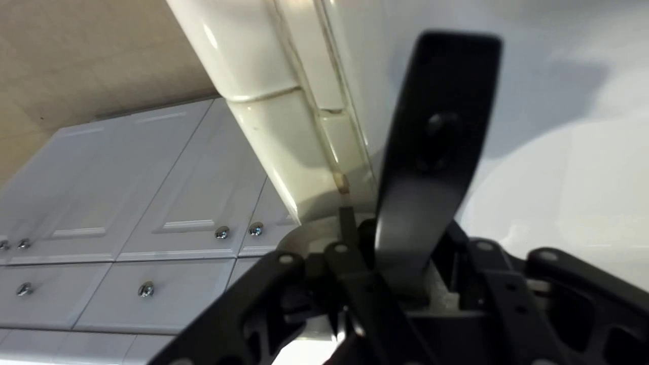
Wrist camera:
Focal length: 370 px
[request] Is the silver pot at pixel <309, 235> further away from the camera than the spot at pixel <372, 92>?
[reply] yep
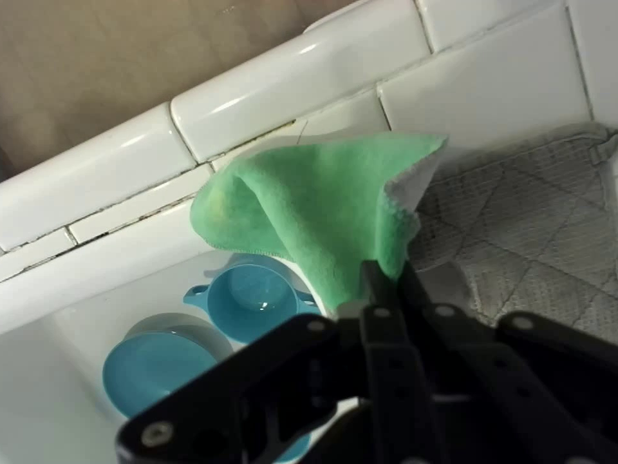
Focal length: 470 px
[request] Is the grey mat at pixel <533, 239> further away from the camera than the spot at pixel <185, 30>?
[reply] nope
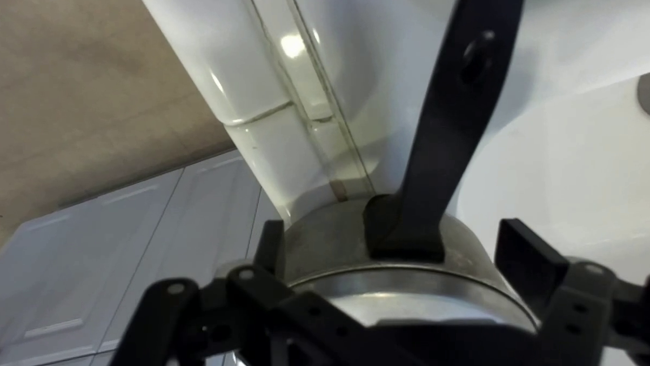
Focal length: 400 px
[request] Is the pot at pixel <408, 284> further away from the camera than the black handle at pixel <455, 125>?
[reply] yep
